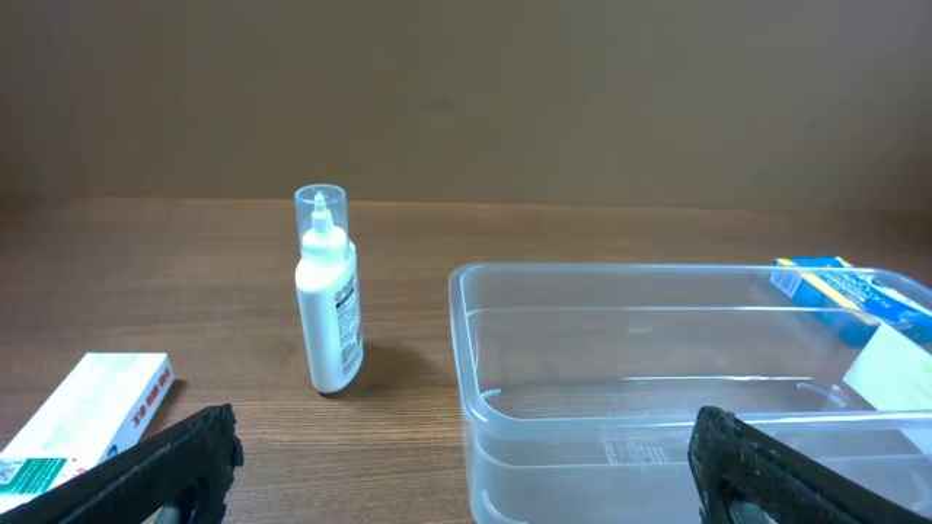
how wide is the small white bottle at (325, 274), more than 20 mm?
Yep
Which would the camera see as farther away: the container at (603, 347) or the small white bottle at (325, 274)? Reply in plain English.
the container
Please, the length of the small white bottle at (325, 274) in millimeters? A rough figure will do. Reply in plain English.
Around 141 mm, longest side.
